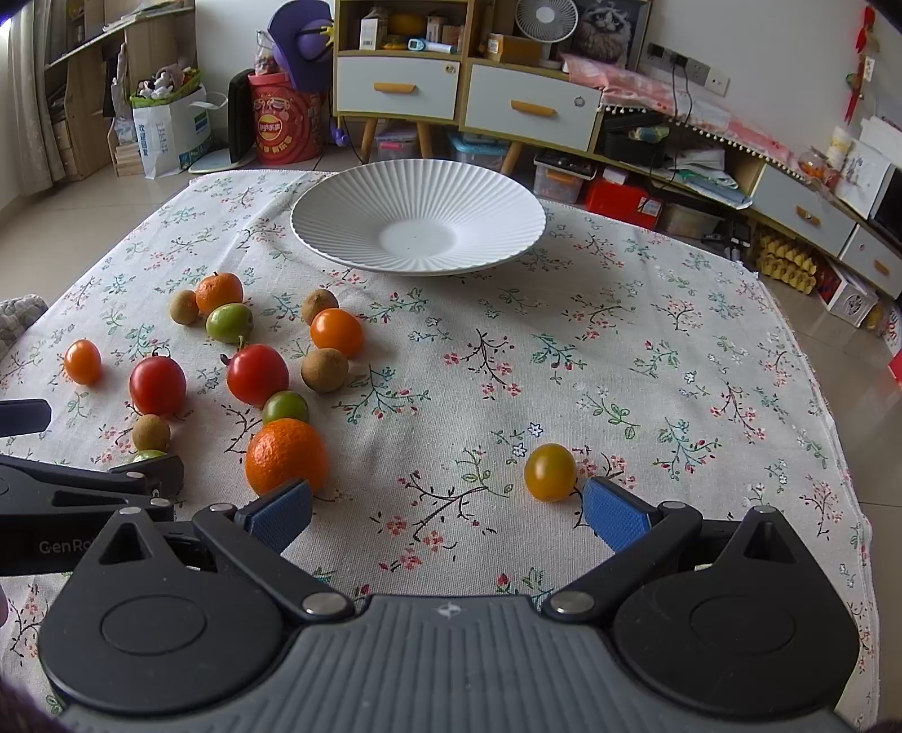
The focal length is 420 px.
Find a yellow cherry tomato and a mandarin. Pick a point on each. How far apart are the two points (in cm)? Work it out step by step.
Yellow cherry tomato: at (550, 471), depth ≈ 20.8 cm
Mandarin: at (285, 455), depth ≈ 17.8 cm
Offset across the image ≈ 12.6 cm
Depth offset = 20.8 − 17.8 = 3.0 cm
Total distance = √(offset across the image² + depth offset²) = √(12.6² + 3.0²) = 13.0 cm
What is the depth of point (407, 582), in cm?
18.2
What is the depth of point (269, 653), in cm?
4.3
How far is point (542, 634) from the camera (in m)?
0.050
